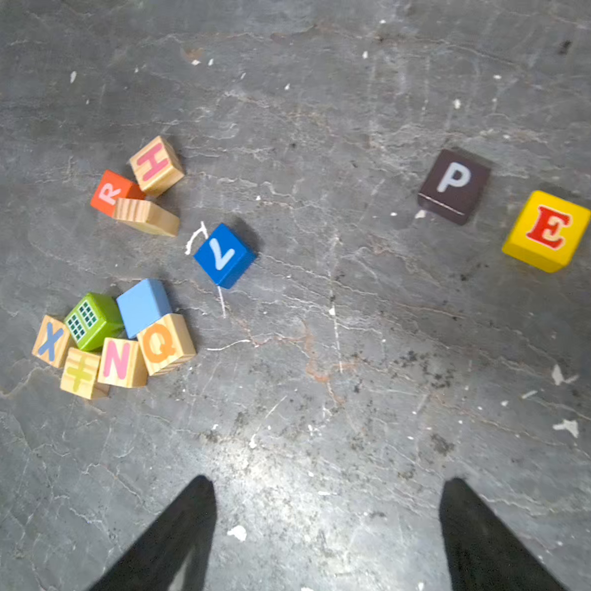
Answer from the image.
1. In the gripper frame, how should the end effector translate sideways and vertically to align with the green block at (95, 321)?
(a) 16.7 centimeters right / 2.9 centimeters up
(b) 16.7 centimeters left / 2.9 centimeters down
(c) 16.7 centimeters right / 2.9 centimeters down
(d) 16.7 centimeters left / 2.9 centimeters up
(b)
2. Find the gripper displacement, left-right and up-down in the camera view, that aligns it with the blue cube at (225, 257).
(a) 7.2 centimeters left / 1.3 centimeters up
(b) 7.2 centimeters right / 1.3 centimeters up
(a)
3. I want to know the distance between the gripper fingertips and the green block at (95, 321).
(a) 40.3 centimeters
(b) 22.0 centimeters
(b)
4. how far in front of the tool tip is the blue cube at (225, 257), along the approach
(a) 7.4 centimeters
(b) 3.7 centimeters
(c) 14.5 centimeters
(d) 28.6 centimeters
(c)
